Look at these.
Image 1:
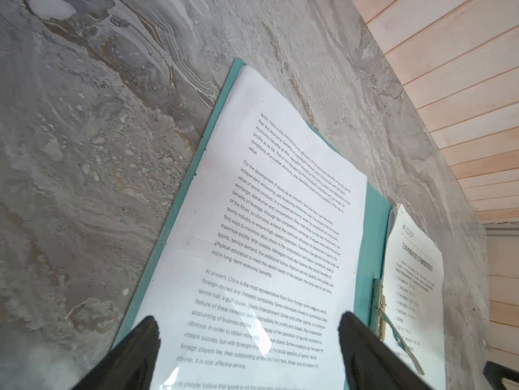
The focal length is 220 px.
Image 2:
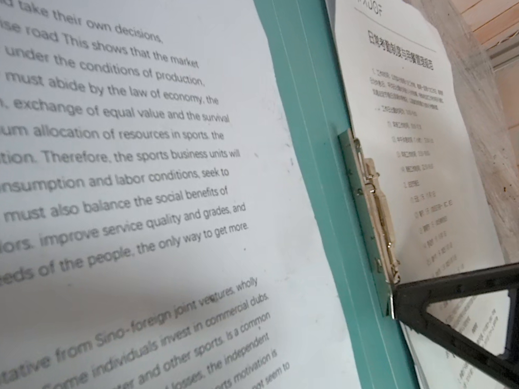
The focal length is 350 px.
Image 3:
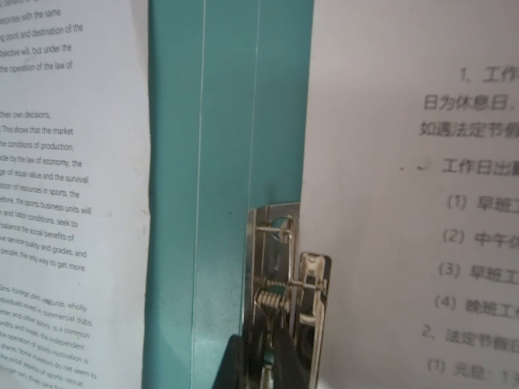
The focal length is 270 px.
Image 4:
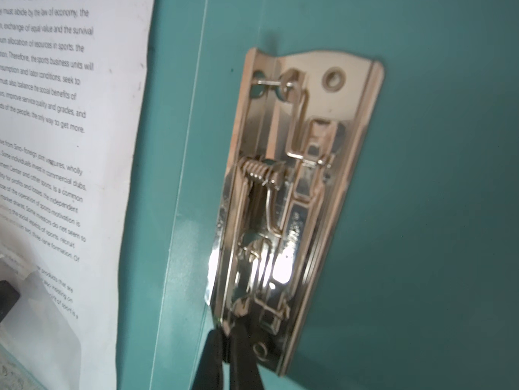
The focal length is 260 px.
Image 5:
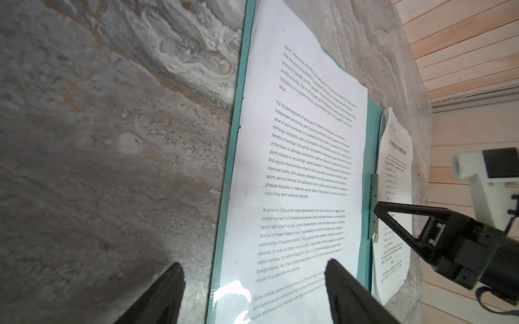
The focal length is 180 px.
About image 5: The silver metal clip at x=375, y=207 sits 276 millimetres from the camera.
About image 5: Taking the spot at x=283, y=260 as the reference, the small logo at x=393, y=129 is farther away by 189 millimetres.
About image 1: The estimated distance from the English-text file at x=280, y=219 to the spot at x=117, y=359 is 147 millimetres.
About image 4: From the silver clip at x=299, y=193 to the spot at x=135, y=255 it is 77 millimetres.
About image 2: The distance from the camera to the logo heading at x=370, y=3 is 278 millimetres.
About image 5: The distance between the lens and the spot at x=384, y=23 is 319 millimetres.
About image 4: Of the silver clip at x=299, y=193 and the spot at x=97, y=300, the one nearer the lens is the silver clip at x=299, y=193.
